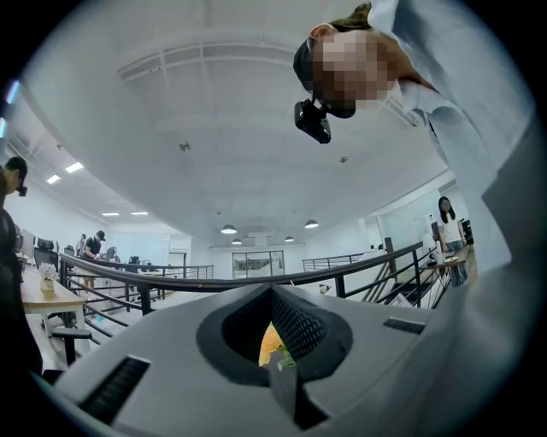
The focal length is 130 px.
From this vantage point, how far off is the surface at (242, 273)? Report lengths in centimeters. About 636.0 centimeters
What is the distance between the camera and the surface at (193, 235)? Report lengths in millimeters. About 4355 millimeters
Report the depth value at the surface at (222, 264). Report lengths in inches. About 252.9 inches
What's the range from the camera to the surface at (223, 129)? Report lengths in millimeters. About 2152 millimeters
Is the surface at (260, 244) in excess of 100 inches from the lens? Yes
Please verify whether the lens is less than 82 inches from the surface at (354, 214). No
